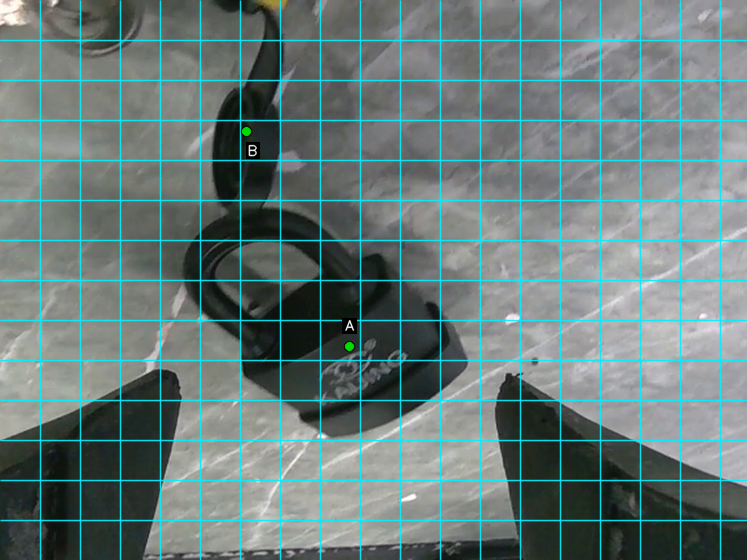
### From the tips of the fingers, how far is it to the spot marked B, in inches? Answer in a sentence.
The spot marked B lies roughly 2.8 inches from the fingertips.

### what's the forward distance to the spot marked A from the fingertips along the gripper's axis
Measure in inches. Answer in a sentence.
Along the tool axis, the spot marked A sits beyond the tool tip by 0.5 inches.

